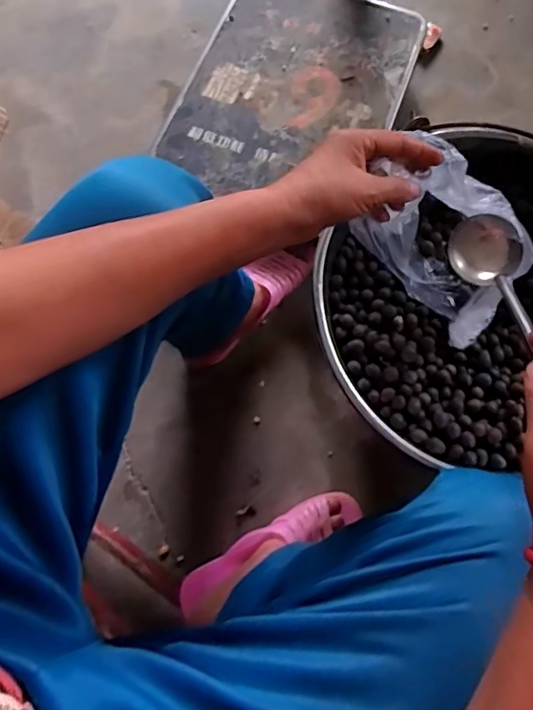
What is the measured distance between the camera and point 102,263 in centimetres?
32.2

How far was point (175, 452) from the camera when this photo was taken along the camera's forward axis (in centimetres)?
80.1

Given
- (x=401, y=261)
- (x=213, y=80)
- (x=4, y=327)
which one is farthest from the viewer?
(x=213, y=80)

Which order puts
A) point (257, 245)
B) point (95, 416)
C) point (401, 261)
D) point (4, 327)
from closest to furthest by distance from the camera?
point (4, 327) < point (257, 245) < point (95, 416) < point (401, 261)

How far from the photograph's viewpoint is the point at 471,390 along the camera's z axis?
1.658ft

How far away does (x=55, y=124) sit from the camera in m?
0.881

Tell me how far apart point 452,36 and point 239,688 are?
3.074ft

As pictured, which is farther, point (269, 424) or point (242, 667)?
point (269, 424)

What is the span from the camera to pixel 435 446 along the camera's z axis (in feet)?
1.571

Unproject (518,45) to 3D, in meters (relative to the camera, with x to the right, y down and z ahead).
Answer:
(0.448, -0.549, 0.816)

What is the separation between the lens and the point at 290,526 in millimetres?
715

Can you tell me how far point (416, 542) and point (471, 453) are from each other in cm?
11.5

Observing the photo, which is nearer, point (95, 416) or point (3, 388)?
point (3, 388)

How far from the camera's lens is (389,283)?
0.531 m

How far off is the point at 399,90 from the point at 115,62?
1.634 ft

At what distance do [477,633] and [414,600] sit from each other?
0.042 metres

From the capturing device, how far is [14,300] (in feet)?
1.009

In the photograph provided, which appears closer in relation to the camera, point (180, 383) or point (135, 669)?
point (135, 669)

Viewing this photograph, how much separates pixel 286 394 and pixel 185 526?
0.663 ft

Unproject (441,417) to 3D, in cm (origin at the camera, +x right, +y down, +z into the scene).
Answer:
(15.9, 5.3, 49.0)

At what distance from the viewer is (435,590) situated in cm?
37.2

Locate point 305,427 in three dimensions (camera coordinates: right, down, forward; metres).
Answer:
(0.059, 0.090, 0.783)

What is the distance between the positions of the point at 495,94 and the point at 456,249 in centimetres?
60.6
